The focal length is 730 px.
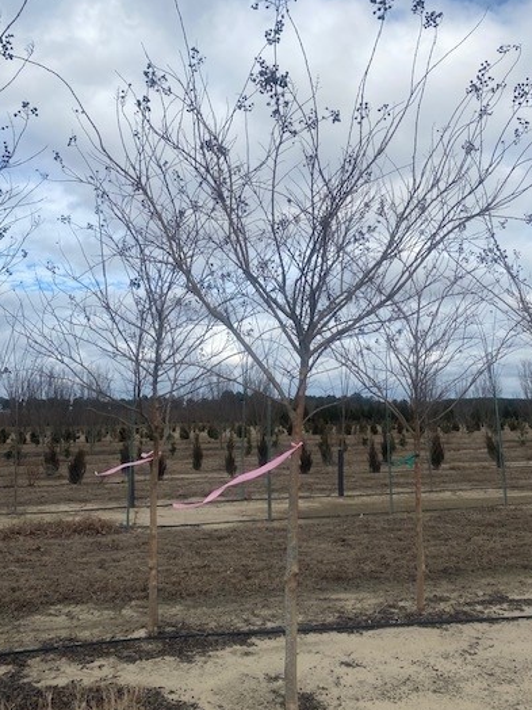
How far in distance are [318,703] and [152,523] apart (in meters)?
1.91

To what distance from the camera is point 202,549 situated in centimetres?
894

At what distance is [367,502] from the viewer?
1382 cm

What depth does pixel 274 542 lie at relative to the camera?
9273 millimetres

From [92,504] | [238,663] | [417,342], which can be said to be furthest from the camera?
[92,504]

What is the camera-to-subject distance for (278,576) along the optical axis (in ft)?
24.3

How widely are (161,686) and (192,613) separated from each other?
66.3 inches

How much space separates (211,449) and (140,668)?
2360cm

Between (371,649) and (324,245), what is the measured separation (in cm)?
342

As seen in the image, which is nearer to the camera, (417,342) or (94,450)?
(417,342)

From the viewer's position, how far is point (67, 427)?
93.0 feet

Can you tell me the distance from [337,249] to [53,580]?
18.1 feet

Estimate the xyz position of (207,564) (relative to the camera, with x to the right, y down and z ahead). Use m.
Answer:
(-0.63, 2.27, 8.01)

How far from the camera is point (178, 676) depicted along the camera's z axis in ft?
15.7

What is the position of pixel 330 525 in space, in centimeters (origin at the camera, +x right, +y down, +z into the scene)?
(94, 246, 1069)

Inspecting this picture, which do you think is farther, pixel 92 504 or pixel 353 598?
pixel 92 504

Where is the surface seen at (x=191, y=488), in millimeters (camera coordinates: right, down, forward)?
(-1673, 2996, 16579)

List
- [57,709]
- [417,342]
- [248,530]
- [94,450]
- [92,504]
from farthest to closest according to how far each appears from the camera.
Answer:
[94,450] > [92,504] > [248,530] > [417,342] > [57,709]

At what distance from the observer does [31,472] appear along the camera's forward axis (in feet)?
57.0

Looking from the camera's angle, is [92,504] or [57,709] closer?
[57,709]

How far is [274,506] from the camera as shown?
13706 mm

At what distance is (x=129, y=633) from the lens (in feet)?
18.7

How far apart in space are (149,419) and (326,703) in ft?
7.96
